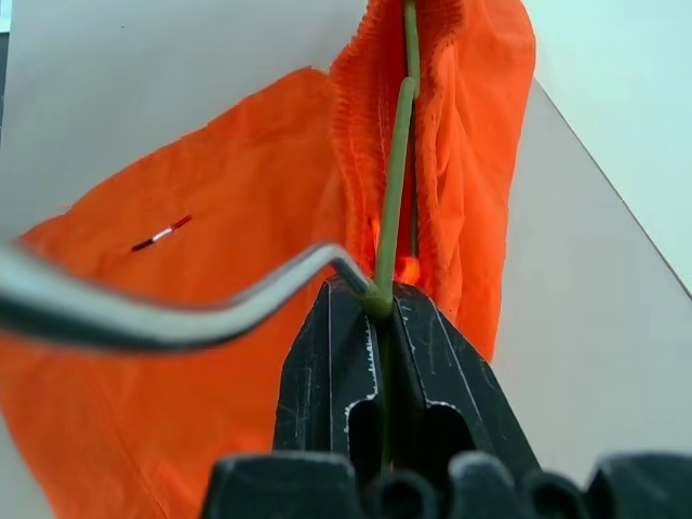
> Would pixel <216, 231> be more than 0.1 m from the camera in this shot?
Yes.
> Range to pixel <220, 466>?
Maybe 4.9 cm.
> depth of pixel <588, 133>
Depth: 30.5 cm.
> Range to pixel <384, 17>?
14.2 cm.
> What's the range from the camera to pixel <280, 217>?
It's roughly 24.4 cm from the lens.
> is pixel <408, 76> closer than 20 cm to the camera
Yes.
